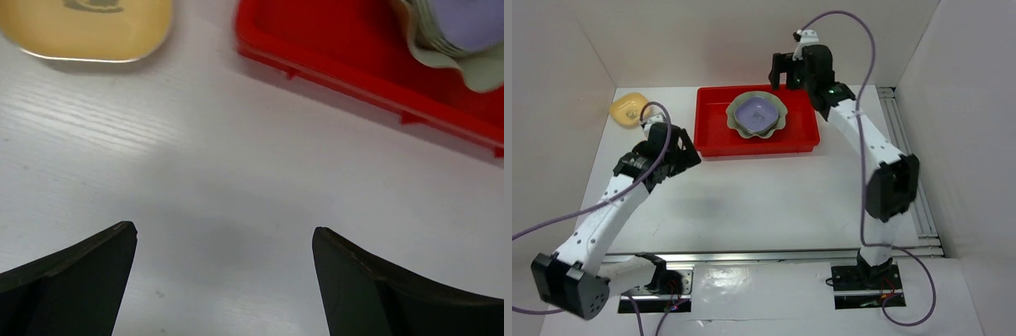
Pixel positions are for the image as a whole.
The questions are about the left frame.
How far across, left or right, is the yellow plate near [76, 23] from the jaws?
A. right by 0.136 m
B. left by 0.136 m

B

